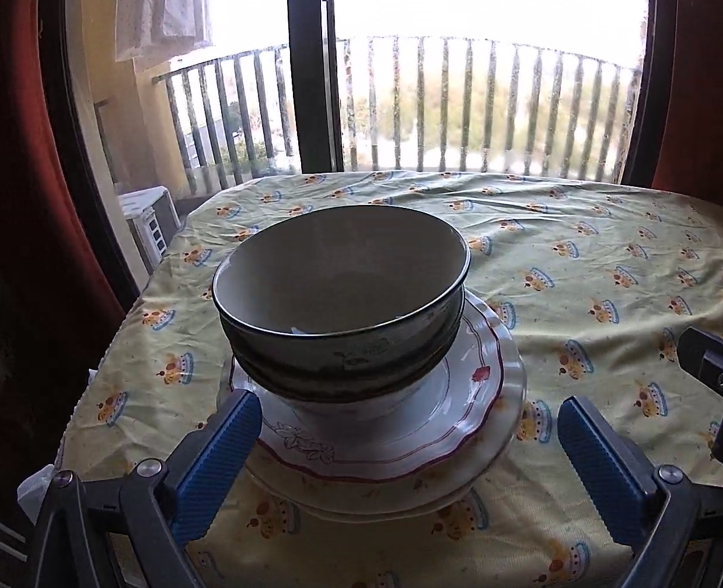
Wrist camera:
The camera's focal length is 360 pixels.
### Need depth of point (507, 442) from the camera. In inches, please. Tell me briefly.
The camera is separated from point (507, 442) by 7.1 inches.

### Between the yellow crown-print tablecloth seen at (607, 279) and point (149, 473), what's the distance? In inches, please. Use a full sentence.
Measured point to point, the yellow crown-print tablecloth seen at (607, 279) and point (149, 473) are 17.0 inches apart.

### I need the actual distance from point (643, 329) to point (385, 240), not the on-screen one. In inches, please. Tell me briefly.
The distance of point (643, 329) from point (385, 240) is about 10.7 inches.

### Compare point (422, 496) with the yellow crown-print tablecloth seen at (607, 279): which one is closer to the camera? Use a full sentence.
Between point (422, 496) and the yellow crown-print tablecloth seen at (607, 279), the one more in the foreground is point (422, 496).

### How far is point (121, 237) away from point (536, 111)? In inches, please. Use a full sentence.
In the real scene, point (121, 237) and point (536, 111) are separated by 52.7 inches, point to point.

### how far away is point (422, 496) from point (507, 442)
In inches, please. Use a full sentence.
The segment joining point (507, 442) and point (422, 496) has a length of 2.3 inches.

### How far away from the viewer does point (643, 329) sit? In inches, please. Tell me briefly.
The camera sees point (643, 329) at a depth of 10.6 inches.

